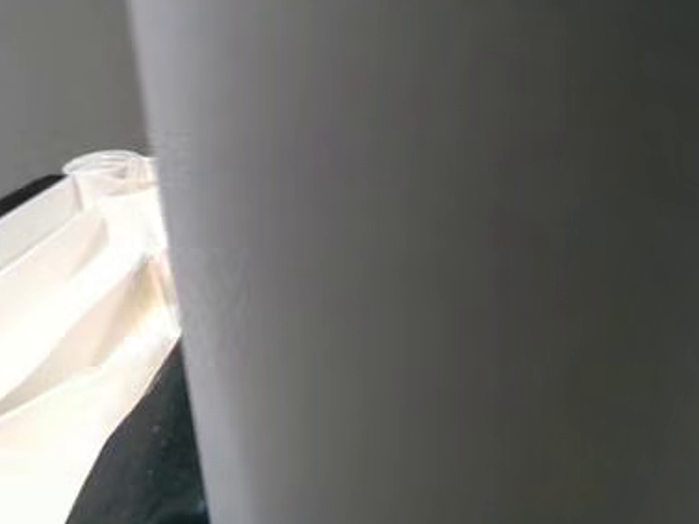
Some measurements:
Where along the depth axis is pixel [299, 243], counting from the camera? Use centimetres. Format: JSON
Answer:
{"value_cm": 5}
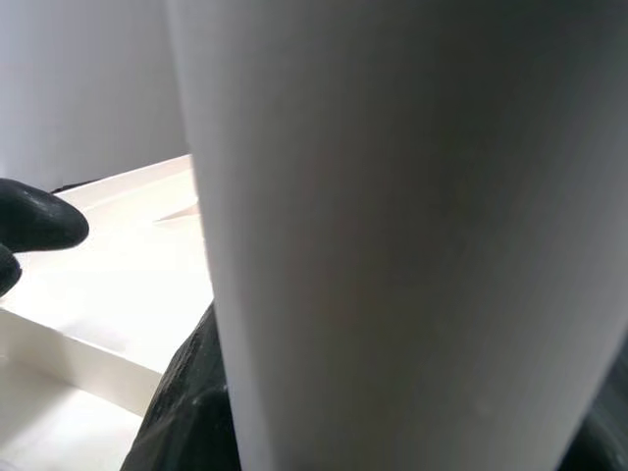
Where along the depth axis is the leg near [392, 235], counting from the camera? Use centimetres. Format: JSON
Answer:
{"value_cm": 5}
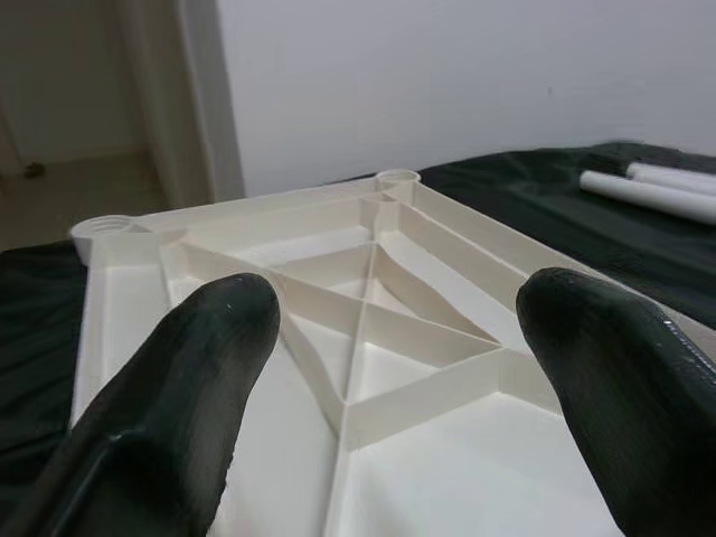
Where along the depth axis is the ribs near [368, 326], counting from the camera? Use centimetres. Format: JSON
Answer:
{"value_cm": 30}
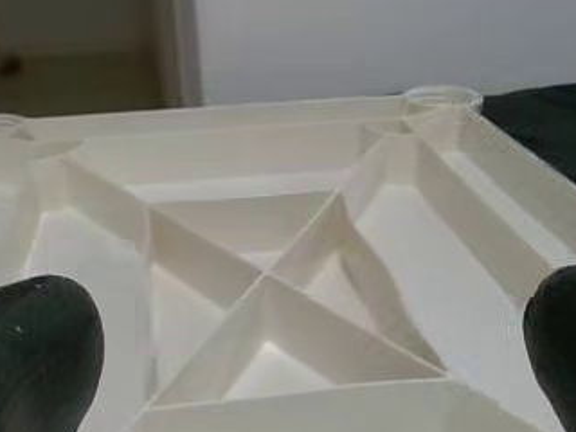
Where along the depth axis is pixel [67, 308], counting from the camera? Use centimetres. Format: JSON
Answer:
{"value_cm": 9}
